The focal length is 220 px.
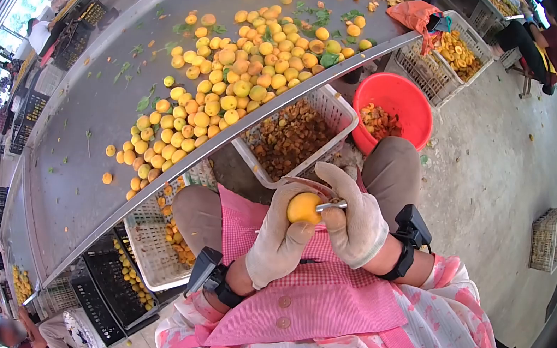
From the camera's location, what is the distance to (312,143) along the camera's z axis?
2.775 feet

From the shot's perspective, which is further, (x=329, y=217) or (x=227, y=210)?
(x=227, y=210)

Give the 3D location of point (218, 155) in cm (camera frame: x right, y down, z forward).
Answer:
(-27.5, -8.7, 97.1)

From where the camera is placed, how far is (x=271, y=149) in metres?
0.869

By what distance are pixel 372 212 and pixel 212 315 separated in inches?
10.21

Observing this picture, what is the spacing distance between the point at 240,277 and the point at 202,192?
0.314 m

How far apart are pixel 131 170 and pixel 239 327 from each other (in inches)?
23.15

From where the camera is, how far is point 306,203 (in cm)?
22.7

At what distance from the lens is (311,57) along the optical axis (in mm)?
493

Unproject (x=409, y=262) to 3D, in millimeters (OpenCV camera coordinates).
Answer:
(176, 116, 234)

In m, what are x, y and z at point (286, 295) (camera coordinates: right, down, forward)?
(0.012, 0.152, 0.242)

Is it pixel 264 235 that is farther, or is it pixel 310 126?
pixel 310 126

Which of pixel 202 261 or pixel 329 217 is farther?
pixel 202 261

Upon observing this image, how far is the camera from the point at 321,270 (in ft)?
0.893

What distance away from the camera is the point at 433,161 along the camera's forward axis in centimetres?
83.7

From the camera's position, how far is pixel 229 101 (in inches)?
18.44

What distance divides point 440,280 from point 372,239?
6.87 inches

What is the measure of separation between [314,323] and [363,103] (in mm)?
839

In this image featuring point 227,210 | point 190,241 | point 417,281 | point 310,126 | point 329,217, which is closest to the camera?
point 329,217

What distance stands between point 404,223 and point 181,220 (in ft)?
1.485

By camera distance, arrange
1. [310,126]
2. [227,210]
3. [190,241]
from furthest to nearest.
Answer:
[310,126] → [227,210] → [190,241]

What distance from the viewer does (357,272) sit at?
0.276 metres

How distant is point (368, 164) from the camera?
1.669 feet
